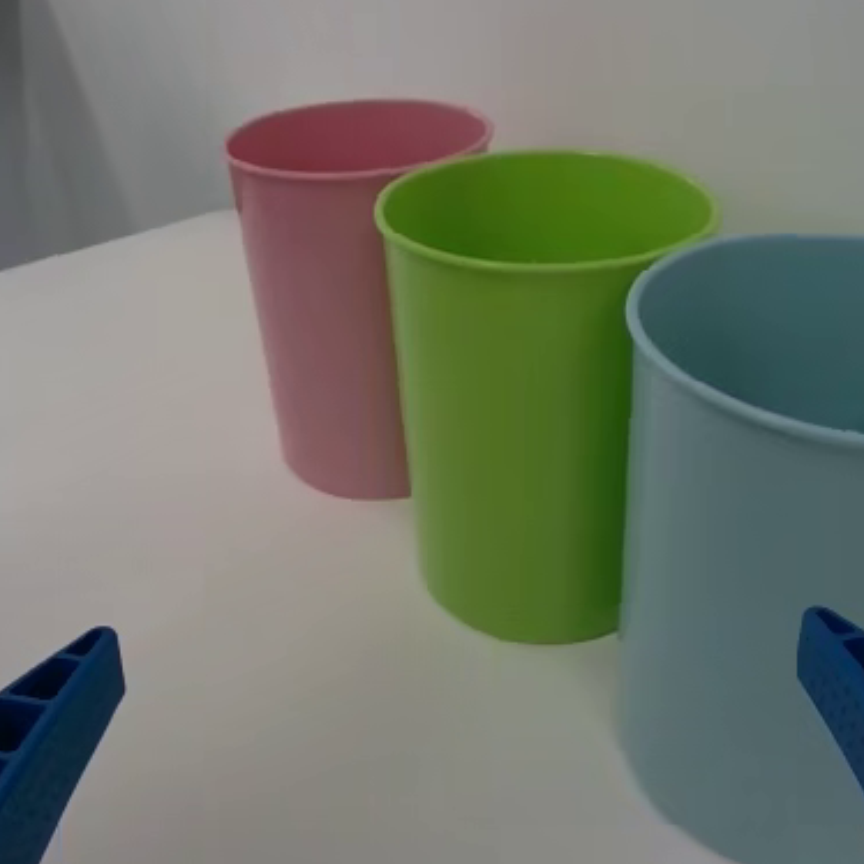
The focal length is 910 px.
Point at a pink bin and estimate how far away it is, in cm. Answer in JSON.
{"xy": [336, 315], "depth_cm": 52.3}
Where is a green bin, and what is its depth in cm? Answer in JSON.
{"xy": [520, 405], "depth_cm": 40.5}
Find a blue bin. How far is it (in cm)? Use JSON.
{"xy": [798, 567], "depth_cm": 29.0}
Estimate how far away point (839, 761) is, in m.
0.332
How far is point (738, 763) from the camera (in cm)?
35.0
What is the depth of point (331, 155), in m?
0.617
